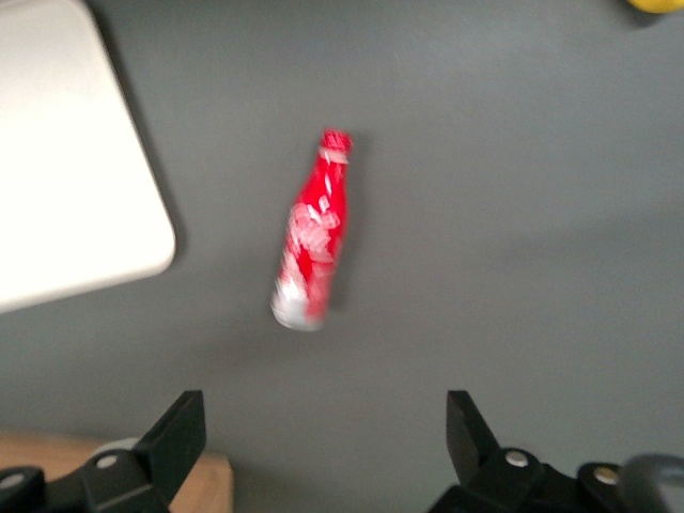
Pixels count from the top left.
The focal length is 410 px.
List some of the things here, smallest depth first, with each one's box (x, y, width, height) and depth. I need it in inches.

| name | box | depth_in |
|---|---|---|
| red bottle | [271, 129, 81, 201] | 14.8 |
| white tray | [0, 0, 175, 312] | 16.2 |
| wooden block | [0, 433, 233, 80] | 18.6 |

